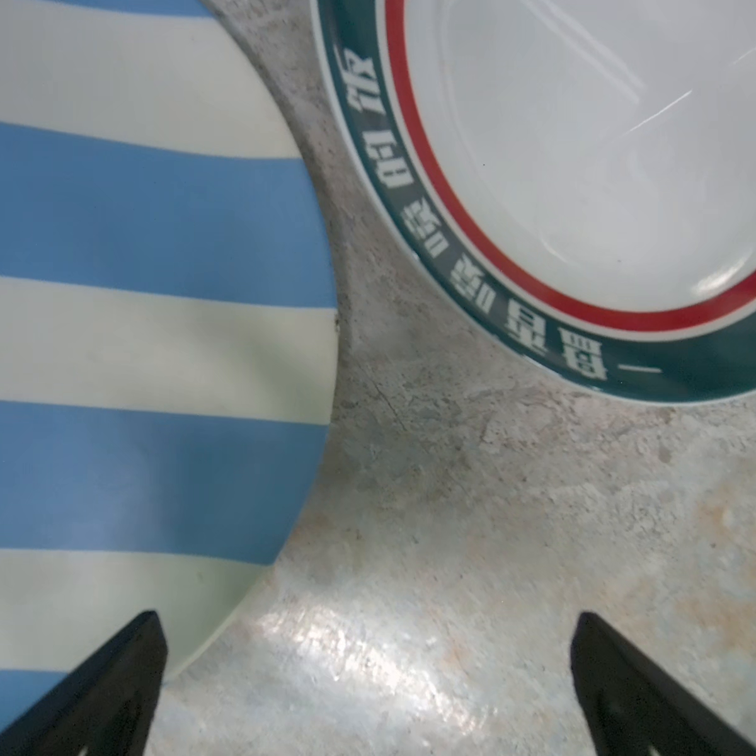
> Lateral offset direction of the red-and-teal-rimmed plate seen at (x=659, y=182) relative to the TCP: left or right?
right
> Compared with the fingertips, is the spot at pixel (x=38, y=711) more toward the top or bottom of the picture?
bottom
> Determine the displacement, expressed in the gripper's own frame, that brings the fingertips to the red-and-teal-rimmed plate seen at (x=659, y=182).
9.2 cm to the right, then 8.2 cm up, then 8.2 cm forward
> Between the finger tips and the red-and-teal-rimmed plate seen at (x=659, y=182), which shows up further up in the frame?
the red-and-teal-rimmed plate seen at (x=659, y=182)
